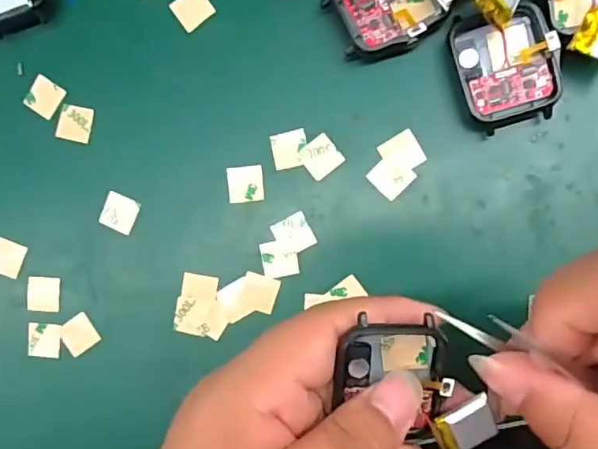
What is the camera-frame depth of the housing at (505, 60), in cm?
21.8
